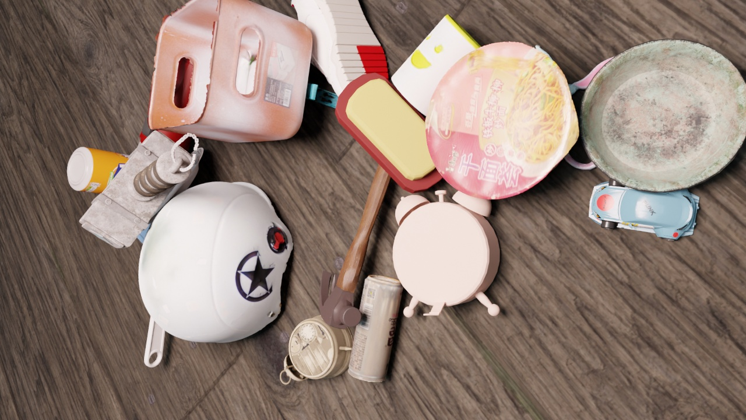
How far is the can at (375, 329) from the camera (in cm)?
73.0
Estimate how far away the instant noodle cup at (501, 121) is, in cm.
63.7
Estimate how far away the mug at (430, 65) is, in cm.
69.3
